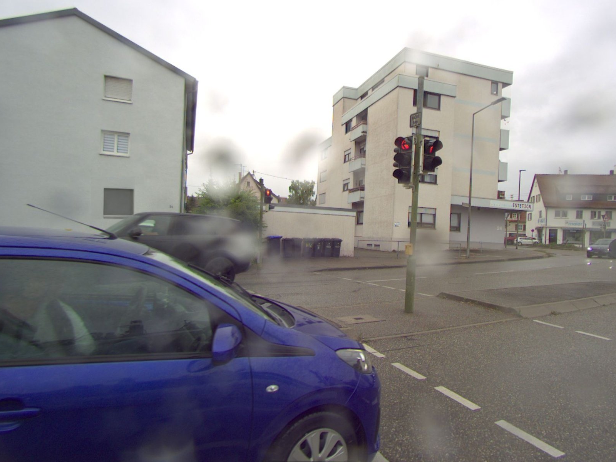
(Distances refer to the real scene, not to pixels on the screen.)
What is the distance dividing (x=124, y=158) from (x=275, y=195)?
5541cm

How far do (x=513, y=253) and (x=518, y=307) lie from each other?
18.6 meters

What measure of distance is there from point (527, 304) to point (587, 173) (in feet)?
255

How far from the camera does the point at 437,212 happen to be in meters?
29.3

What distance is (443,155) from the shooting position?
2938cm

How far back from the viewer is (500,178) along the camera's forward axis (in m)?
33.8

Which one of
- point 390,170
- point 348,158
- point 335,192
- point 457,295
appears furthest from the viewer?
point 335,192

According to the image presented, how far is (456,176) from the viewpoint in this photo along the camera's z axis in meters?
31.9

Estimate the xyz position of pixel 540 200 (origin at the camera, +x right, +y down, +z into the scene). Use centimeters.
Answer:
(4144, -525, 6718)

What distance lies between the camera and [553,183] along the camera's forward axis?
223 feet

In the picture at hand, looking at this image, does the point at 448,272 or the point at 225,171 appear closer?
the point at 448,272

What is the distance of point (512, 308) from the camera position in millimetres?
7076

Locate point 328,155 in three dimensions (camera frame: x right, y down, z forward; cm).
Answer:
(253, -898, 4695)

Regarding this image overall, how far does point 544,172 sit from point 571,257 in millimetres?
69086

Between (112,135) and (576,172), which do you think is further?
(576,172)

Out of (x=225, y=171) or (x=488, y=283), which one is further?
(x=225, y=171)

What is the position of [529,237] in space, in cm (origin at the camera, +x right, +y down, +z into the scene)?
(3877, 114, 6588)

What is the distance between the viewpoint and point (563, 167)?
69.6 m

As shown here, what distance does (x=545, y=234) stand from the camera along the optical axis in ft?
216

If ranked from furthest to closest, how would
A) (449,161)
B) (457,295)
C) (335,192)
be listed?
(335,192) → (449,161) → (457,295)

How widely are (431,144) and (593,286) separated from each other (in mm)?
6523

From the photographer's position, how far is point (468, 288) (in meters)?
8.81

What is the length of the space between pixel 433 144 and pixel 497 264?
1267cm
